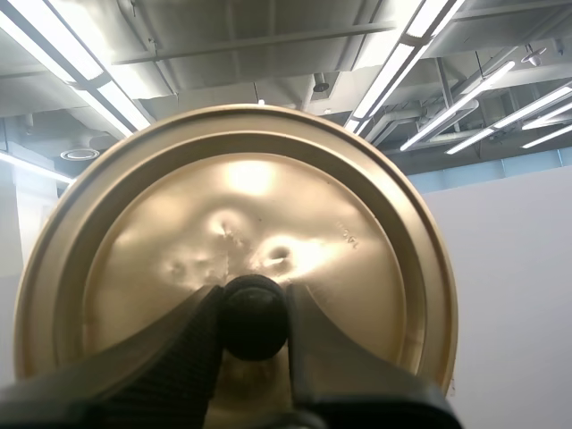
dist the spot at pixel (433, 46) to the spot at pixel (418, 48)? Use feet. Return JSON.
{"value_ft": 1.2}
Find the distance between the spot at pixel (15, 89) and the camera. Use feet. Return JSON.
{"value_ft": 7.0}
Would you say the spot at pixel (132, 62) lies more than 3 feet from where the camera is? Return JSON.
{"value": true}
